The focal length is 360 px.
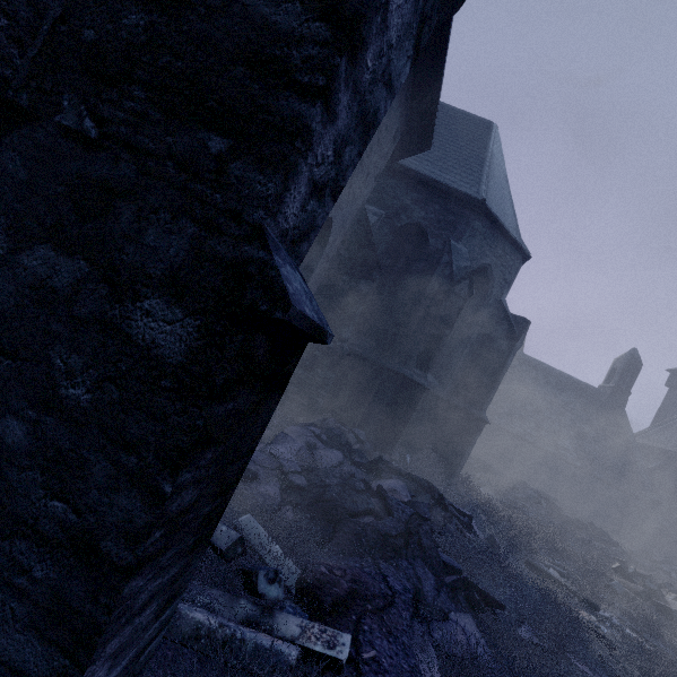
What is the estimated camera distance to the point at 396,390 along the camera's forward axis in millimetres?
8462

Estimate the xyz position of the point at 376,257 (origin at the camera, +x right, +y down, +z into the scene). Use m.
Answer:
(0.85, -1.79, 7.92)

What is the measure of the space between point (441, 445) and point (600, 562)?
501 cm

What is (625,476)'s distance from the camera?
21770 mm

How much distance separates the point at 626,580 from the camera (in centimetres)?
881

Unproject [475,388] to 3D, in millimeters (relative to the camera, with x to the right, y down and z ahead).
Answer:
(4076, 1470, 10796)

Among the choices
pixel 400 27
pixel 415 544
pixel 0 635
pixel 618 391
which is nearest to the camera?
pixel 0 635

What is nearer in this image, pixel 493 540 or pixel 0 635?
pixel 0 635

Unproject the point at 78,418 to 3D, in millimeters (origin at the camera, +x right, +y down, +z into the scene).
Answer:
(-847, 260, 1178)

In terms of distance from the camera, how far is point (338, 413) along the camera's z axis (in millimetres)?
9494

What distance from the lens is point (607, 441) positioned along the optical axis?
24041mm

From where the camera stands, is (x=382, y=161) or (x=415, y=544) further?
(x=382, y=161)

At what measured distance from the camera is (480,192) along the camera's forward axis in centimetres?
1018

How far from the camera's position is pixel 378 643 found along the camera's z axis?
246cm

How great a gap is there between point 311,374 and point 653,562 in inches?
773

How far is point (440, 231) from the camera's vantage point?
10.2 metres

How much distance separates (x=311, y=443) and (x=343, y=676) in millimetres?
4142

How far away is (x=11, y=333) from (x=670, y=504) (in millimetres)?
35960

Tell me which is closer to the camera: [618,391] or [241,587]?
[241,587]

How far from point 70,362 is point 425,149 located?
8.92 m

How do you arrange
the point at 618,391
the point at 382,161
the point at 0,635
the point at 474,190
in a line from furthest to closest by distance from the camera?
the point at 618,391 > the point at 474,190 > the point at 382,161 > the point at 0,635

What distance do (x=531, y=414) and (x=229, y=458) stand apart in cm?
2662

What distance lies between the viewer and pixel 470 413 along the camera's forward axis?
10465 mm
